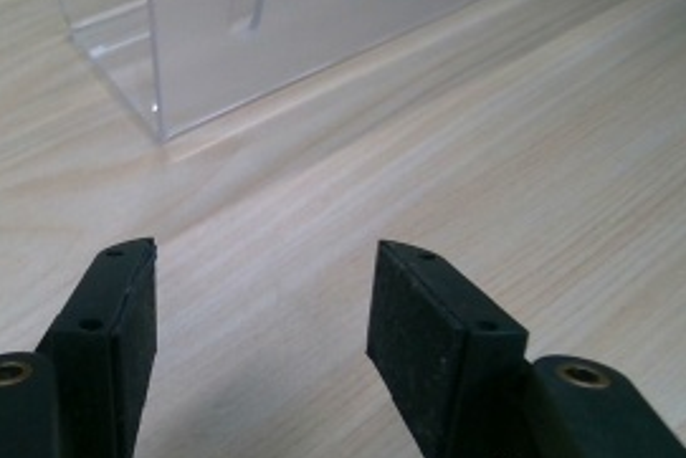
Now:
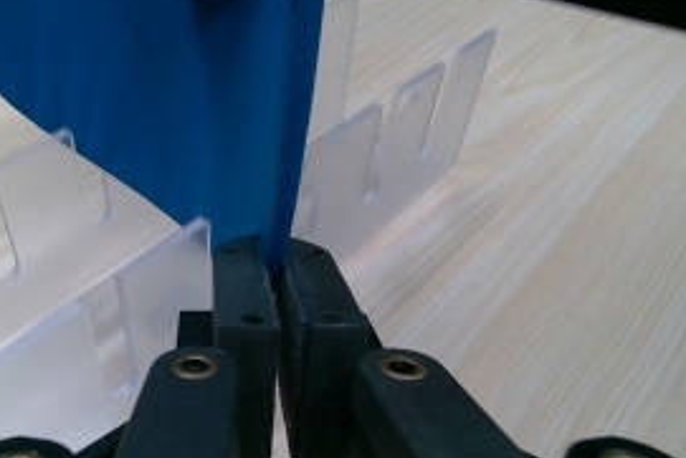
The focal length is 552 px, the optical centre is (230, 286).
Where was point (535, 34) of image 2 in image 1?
out of view
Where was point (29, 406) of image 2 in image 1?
out of view
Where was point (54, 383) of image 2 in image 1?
out of view
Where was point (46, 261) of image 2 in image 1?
out of view
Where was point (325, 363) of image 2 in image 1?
on the gripper
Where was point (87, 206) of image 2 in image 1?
out of view
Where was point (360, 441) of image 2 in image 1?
on the gripper
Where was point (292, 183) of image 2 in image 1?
out of view
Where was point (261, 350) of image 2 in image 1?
on the gripper
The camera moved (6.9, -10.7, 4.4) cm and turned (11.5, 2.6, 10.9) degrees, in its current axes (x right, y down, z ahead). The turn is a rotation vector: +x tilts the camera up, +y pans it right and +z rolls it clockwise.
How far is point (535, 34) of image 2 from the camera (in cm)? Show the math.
Match in image 1: out of view, so can't triangulate
Estimated depth ~ 35.5 cm
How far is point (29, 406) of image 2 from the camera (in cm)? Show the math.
Match in image 1: out of view, so can't triangulate
Estimated depth ~ 13.2 cm
